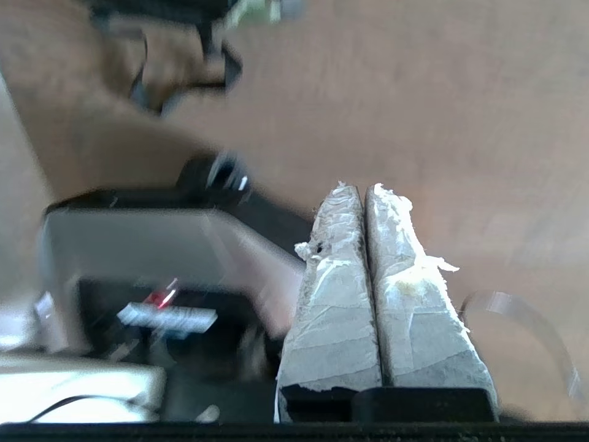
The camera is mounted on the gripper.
Operator: The surface at x=565, y=395 or the surface at x=124, y=228: which one is farther away from the camera? Reply in plain English.
Robot: The surface at x=565, y=395 is the more distant one.
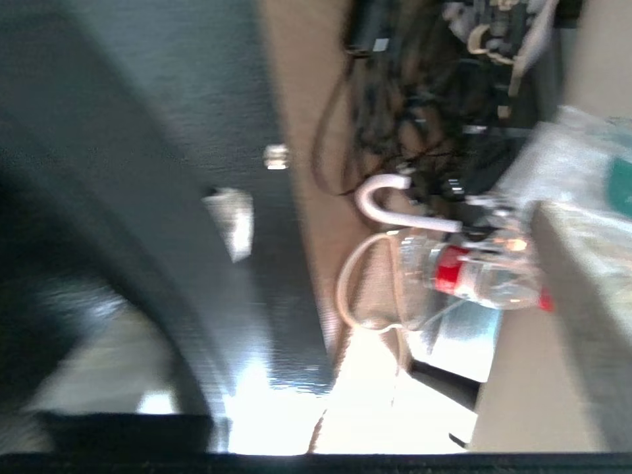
Operator: The surface at x=364, y=145 or the surface at x=362, y=288: which one is farther away from the camera? Reply in plain English.
Robot: The surface at x=362, y=288 is the more distant one.
